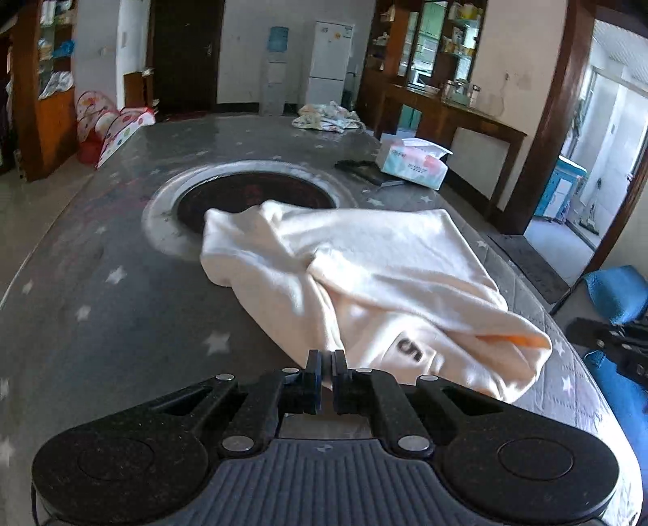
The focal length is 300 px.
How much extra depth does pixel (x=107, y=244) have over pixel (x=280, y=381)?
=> 0.7 feet
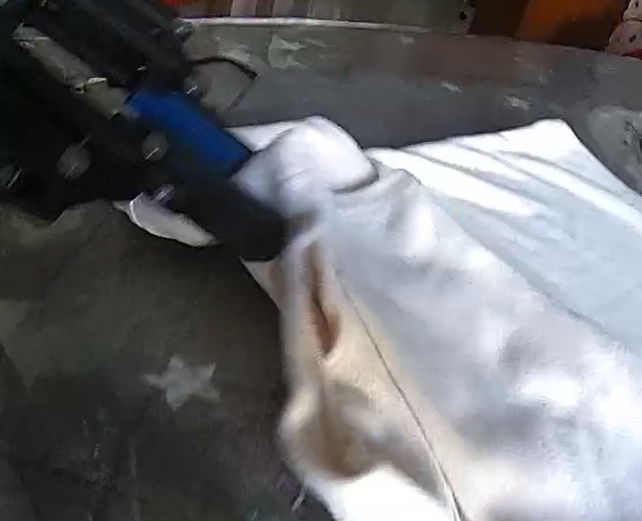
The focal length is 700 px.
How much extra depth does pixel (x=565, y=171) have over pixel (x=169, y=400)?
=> 0.7 feet
